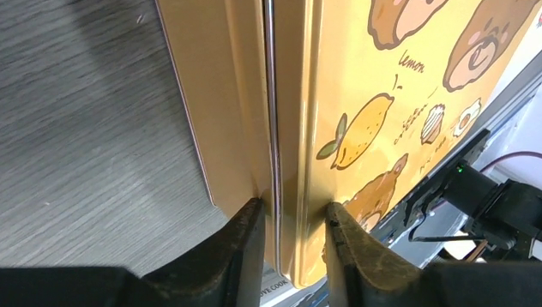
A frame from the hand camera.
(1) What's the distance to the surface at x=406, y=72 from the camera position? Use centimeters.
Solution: 12 cm
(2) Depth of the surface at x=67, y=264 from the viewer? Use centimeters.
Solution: 17 cm
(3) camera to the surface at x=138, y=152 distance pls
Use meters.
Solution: 0.16 m
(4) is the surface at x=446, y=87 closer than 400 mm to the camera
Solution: Yep
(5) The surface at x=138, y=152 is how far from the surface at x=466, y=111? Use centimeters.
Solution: 18 cm
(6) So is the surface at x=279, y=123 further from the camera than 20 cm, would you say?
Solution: Nope
